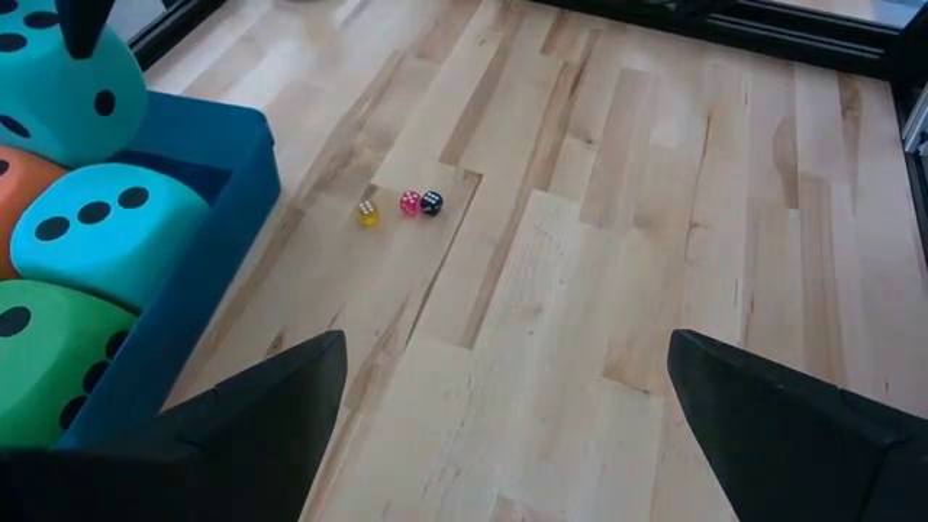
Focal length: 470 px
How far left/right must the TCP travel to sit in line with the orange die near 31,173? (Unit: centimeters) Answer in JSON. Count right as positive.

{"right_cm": -28.2}

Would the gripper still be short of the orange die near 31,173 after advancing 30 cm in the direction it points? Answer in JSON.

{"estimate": false}

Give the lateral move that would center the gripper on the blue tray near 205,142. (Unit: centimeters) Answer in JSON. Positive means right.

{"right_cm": -22.3}

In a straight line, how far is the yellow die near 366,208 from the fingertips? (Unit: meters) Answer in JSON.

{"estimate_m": 0.290}

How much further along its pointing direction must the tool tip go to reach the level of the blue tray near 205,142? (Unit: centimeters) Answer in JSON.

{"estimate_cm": 28.8}

